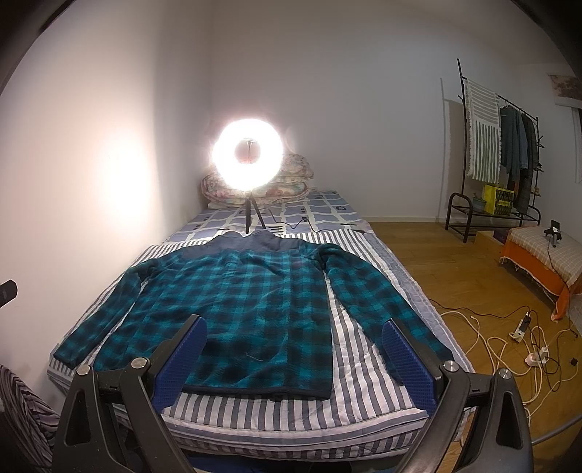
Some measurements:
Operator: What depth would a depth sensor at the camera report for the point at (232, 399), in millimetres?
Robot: 296
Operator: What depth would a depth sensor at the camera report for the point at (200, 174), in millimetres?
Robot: 1357
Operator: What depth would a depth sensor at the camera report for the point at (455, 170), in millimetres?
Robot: 1705
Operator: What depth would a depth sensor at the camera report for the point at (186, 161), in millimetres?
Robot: 1155
